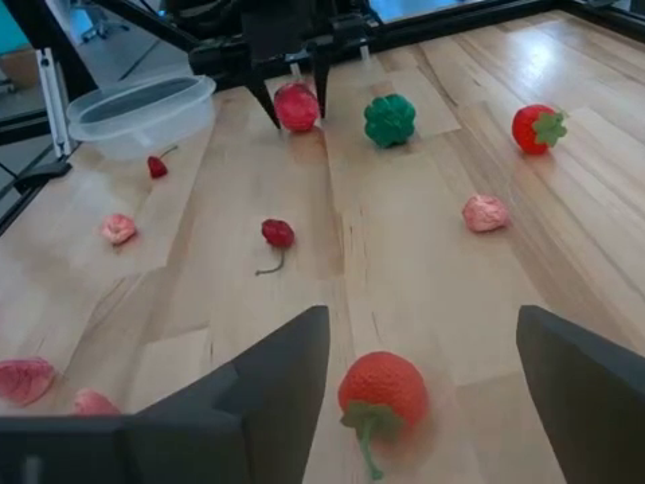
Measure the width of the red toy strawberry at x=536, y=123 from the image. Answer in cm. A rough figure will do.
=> Approx. 4 centimetres
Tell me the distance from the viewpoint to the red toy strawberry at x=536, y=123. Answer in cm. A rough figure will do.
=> Approx. 34 centimetres
